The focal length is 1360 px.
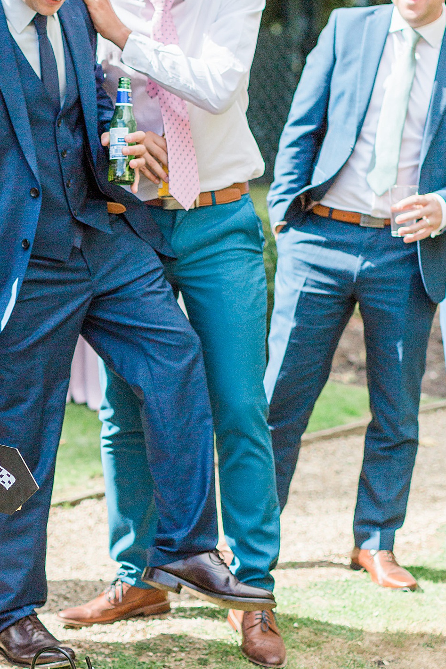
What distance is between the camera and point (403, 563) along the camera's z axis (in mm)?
5295

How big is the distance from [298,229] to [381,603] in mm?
1358

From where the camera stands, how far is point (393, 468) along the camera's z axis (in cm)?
498

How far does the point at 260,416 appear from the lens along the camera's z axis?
4.23 meters

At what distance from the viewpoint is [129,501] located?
4470 mm

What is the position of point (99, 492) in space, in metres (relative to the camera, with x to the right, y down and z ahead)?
(-0.56, 0.72, 6.15)

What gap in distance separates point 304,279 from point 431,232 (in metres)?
0.50

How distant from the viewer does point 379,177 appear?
4694mm

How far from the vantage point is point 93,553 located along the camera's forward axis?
17.7ft

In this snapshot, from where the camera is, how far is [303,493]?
20.9 feet

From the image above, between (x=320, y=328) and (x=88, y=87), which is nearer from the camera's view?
(x=88, y=87)

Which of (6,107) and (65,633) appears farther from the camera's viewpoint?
(65,633)

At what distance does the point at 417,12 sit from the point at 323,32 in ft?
1.09

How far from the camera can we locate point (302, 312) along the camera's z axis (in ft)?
15.9

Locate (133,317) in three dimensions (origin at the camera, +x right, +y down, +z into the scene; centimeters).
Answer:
(-26, -5, 398)

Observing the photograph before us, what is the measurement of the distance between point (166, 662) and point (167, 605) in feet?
1.53

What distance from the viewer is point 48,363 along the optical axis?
13.0 ft

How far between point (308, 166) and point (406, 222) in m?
0.48

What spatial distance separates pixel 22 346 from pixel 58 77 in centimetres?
77

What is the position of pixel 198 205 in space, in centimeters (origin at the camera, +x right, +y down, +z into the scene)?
(-7, -40, 418)
